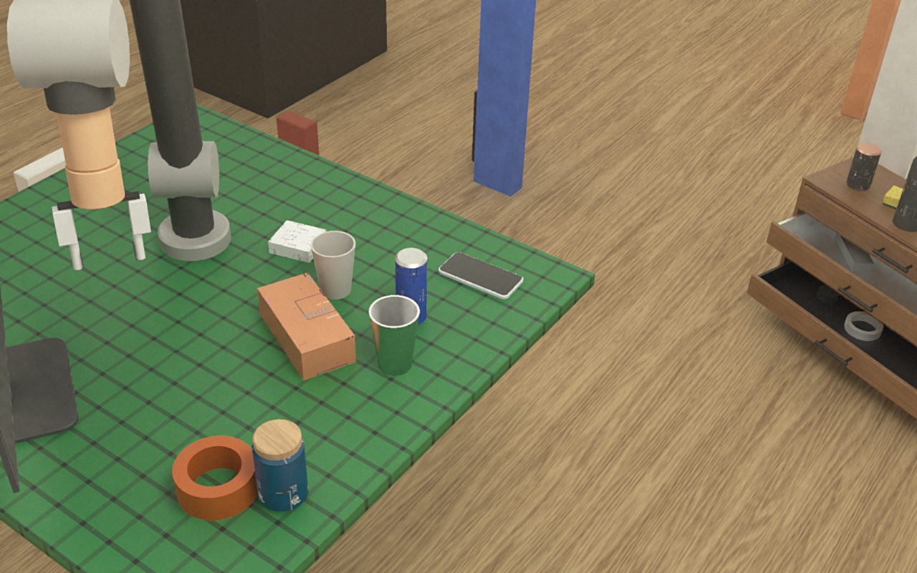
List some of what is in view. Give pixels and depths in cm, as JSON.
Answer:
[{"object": "cup", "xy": [394, 339], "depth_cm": 166.5}, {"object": "jar", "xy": [280, 465], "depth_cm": 143.8}]

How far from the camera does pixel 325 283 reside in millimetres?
1852

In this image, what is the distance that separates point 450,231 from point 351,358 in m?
0.409

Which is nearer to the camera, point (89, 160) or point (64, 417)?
point (89, 160)

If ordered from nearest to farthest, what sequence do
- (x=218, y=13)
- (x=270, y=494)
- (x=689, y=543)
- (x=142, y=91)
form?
(x=270, y=494) → (x=689, y=543) → (x=218, y=13) → (x=142, y=91)

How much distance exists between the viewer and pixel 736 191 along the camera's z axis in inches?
147.97

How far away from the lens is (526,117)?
3554 mm

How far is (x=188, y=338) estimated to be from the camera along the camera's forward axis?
1.784 m

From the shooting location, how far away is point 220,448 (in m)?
1.536

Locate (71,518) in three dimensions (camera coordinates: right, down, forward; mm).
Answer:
(-538, 322, 1485)

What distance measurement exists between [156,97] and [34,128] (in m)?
2.478

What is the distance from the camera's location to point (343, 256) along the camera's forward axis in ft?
5.936

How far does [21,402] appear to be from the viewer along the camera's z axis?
1.643 meters

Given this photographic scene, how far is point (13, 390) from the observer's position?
1.663 meters

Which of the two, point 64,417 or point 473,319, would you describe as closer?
point 64,417

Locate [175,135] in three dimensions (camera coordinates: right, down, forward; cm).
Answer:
(-47.7, -25.5, 180.3)

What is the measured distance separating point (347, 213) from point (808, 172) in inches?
92.15

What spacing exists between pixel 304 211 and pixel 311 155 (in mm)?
209
